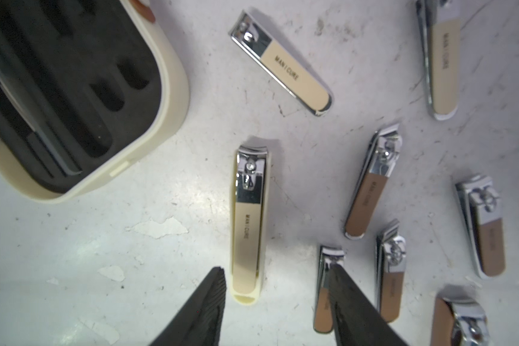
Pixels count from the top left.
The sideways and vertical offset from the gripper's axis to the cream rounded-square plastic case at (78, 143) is 4 inches to the left and 2 inches up.
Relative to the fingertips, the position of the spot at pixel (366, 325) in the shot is lower.
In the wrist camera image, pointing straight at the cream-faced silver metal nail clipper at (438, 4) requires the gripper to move up.
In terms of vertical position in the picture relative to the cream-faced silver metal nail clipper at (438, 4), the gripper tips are further down.
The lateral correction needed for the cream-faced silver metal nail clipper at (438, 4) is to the right.
